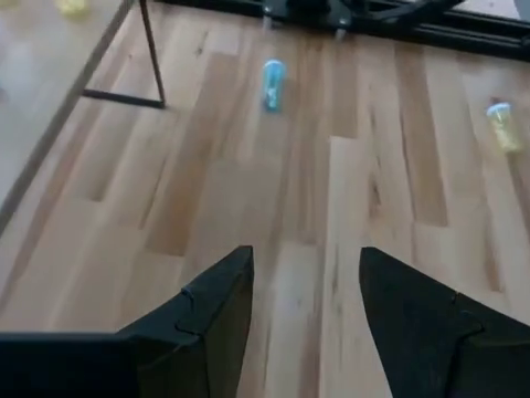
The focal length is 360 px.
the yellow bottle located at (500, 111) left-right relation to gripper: Right.
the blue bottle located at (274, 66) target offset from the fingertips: 1.9 cm left, 6.1 cm up, 37.3 cm forward.
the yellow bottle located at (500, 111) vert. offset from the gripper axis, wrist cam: 1.0 cm up.
